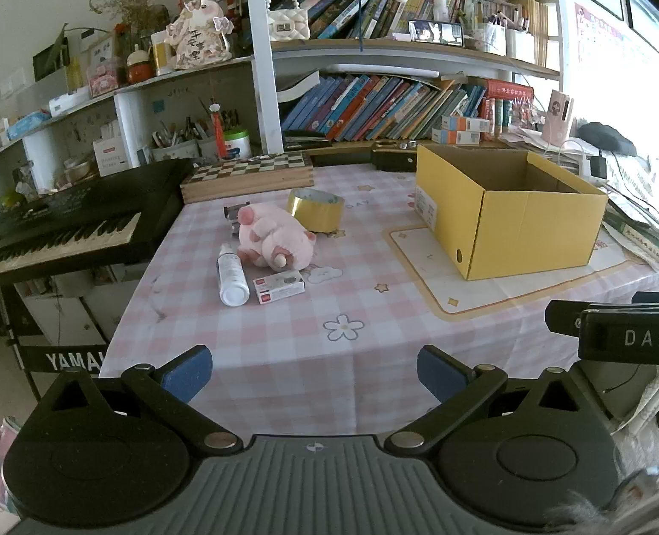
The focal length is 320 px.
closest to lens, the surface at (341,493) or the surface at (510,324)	the surface at (341,493)
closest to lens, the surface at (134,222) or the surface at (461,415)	the surface at (461,415)
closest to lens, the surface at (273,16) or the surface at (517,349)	the surface at (517,349)
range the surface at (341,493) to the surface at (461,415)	37 millimeters
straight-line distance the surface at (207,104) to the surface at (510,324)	1002 millimeters
